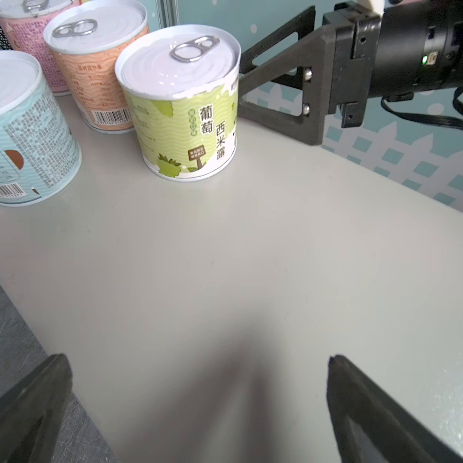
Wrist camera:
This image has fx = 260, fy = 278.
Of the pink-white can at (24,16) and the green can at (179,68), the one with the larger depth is the pink-white can.
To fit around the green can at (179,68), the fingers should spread 6.5 cm.
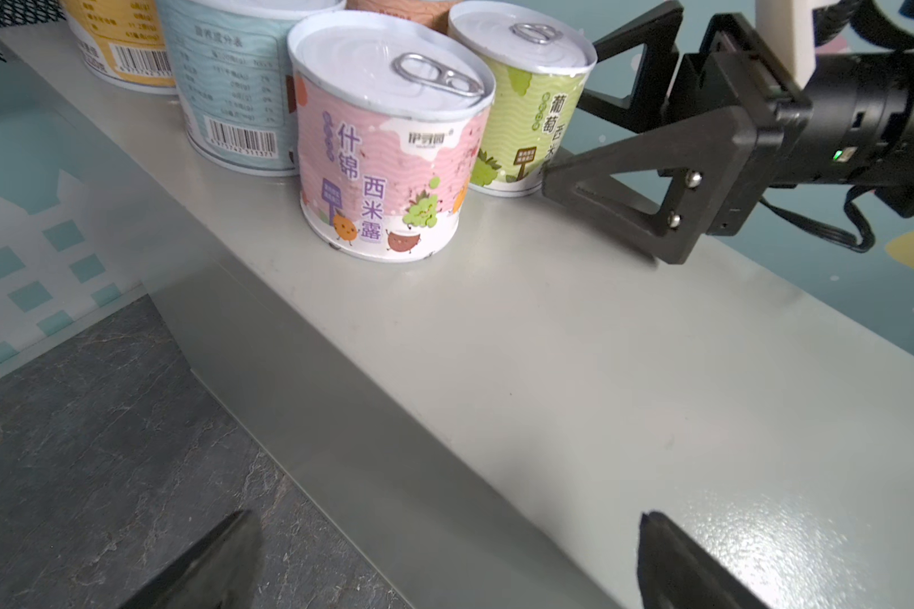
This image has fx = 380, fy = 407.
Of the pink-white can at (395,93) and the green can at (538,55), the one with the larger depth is the green can.
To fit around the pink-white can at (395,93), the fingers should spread 6.5 cm.
